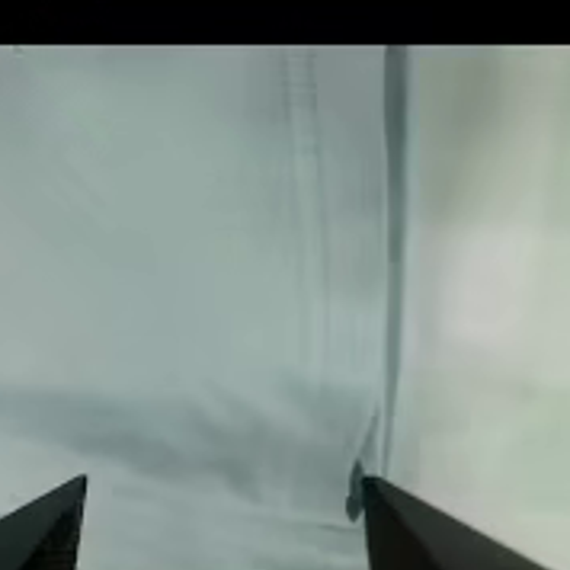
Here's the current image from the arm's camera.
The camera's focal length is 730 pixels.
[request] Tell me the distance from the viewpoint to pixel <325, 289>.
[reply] That's 21.3 centimeters.
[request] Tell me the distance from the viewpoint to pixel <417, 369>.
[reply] That's 21.6 centimeters.
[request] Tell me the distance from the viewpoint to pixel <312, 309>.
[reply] That's 21.7 centimeters.
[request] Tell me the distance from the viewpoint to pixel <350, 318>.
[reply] That's 21.5 centimeters.
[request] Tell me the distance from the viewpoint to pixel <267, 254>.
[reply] That's 21.5 centimeters.
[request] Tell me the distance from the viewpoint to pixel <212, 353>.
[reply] That's 23.7 centimeters.
